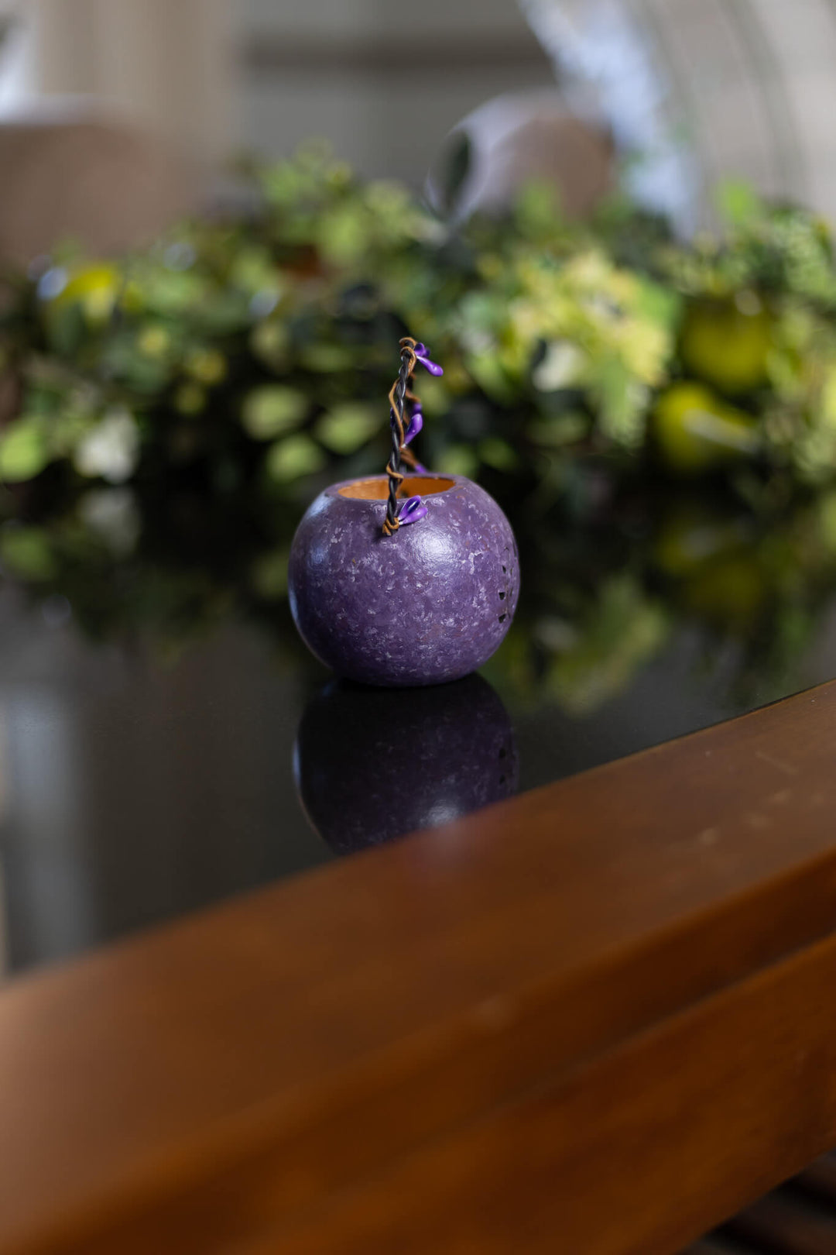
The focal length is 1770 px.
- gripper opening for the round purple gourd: 9.1 centimetres.
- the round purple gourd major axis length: 13.9 centimetres.
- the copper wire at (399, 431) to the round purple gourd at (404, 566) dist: 6.3 centimetres.
